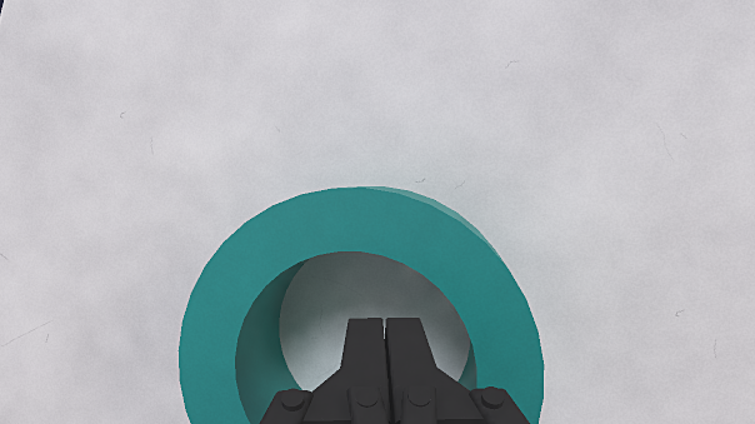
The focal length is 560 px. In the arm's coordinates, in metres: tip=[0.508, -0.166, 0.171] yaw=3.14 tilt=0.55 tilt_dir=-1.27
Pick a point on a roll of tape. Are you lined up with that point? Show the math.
Roll of tape: pixel (296, 229)
Going straight down, the gripper lands at: (405, 290)
Gap right in the image ≈ -0.029 m
Gap up in the image ≈ 0.028 m
Image right, in the arm's axes = (cos(yaw), sin(yaw)) = (cos(3.14), sin(3.14)) = (-1.000, 0.002)
Image up, in the arm's axes = (-sin(yaw), cos(yaw)) = (-0.002, -1.000)
Move = gap right * image right + gap up * image up = -0.029 * (-1.000, 0.002) + 0.028 * (-0.002, -1.000) = (0.029, -0.028) m
Goal = tip + move = (0.508, -0.166) + (0.029, -0.028) = (0.537, -0.194) m
Length of the move = sqrt(0.029^2 + (-0.028)^2) = 0.040 m
Lined up (within 0.02 m)? 0.040 >= 0.02, so no
